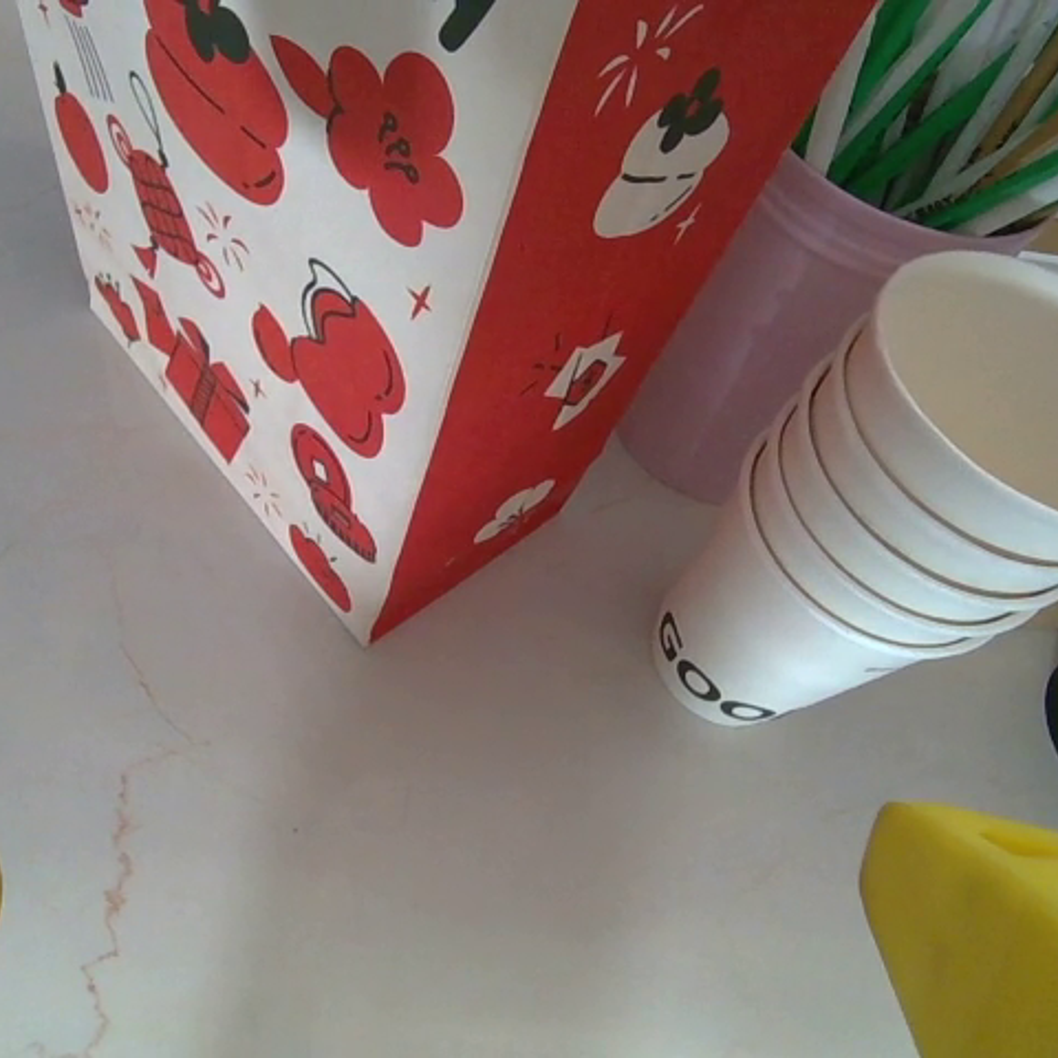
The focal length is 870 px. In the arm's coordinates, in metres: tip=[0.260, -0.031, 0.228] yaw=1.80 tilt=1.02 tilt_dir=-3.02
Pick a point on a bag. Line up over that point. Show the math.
Bag: at (369, 265)
Spot straight below the gripper: (313, 994)
Gap right in the image: about -0.005 m, after correcting for the viewing angle (in raw pixels, the point is right of the landing spot)
Gap up in the image: about 0.137 m
Image right, in the arm's axes = (cos(yaw), sin(yaw)) = (cos(1.80), sin(1.80)) = (-0.227, 0.974)
Image up, in the arm's axes = (-sin(yaw), cos(yaw)) = (-0.974, -0.227)
Move = gap right * image right + gap up * image up = -0.005 * (-0.227, 0.974) + 0.137 * (-0.974, -0.227) = (-0.132, -0.036) m
New position = tip + move = (0.260, -0.031) + (-0.132, -0.036) = (0.128, -0.067) m
Distance to move = sqrt((-0.132)^2 + (-0.036)^2) = 0.137 m
Lined up already (within 0.02 m)? 0.137 >= 0.02, so no
